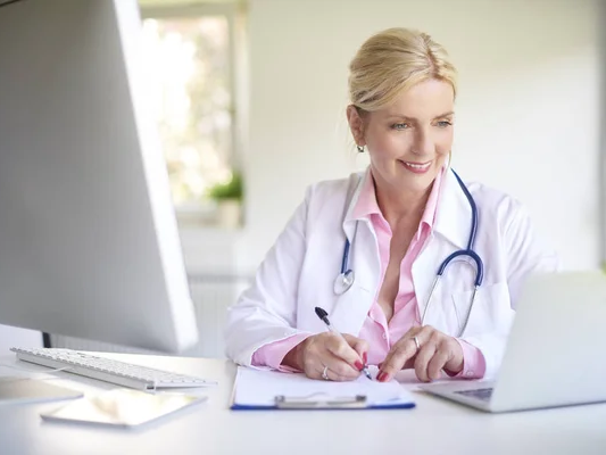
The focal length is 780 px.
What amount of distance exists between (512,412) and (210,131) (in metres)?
3.72

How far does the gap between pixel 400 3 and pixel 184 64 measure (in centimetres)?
135

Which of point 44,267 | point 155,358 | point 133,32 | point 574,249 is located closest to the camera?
point 133,32

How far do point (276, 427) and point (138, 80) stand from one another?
45 cm

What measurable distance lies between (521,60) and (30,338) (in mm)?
2800

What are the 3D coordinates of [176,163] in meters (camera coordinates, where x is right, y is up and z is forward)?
(-0.75, 0.38, 4.62)

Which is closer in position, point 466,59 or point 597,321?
point 597,321

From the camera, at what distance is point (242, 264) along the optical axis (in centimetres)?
421

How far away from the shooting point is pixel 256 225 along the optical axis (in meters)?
4.16

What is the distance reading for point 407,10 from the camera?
3.94 meters

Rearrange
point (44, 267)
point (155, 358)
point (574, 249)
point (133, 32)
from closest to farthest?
point (133, 32) → point (44, 267) → point (155, 358) → point (574, 249)

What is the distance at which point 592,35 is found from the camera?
3.69 meters

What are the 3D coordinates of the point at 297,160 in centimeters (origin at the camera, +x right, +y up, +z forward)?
(-3, 35, 408)

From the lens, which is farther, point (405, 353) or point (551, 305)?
point (405, 353)

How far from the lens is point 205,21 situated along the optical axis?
14.8 ft

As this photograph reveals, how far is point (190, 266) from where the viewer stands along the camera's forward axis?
167 inches

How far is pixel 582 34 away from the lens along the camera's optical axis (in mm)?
3706

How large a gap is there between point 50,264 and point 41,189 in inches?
4.1

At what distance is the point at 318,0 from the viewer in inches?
159

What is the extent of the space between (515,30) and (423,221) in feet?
8.07

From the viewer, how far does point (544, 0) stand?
374 cm

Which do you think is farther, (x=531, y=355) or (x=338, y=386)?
(x=338, y=386)

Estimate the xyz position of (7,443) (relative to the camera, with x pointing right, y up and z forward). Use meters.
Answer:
(-0.35, -0.25, 0.93)
